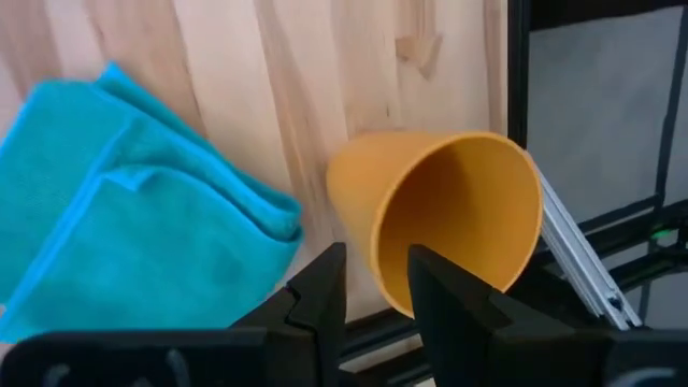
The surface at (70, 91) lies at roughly 18.4 centimeters from the camera.
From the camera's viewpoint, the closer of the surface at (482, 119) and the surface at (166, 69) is the surface at (166, 69).
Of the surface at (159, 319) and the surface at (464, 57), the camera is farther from the surface at (464, 57).
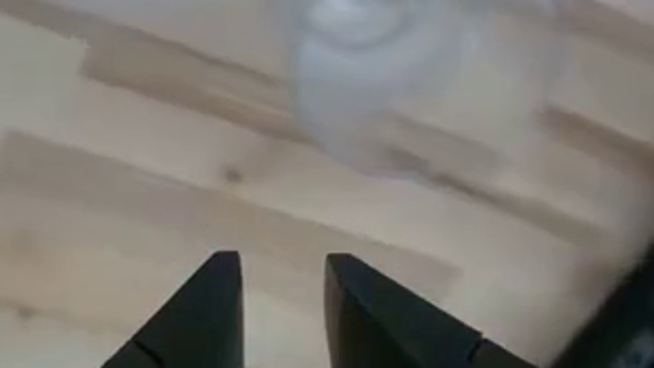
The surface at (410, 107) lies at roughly 28.6 centimeters from the camera.
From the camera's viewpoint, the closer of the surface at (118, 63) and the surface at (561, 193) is the surface at (118, 63).
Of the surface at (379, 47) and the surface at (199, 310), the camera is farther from the surface at (379, 47).
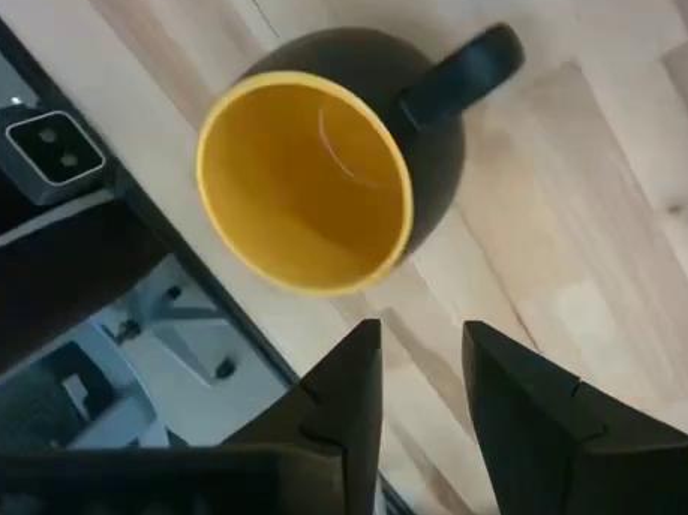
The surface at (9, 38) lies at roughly 33.1 centimeters from the camera.
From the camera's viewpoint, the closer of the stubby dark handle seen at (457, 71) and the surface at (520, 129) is the stubby dark handle seen at (457, 71).
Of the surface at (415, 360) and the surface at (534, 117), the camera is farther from the surface at (415, 360).
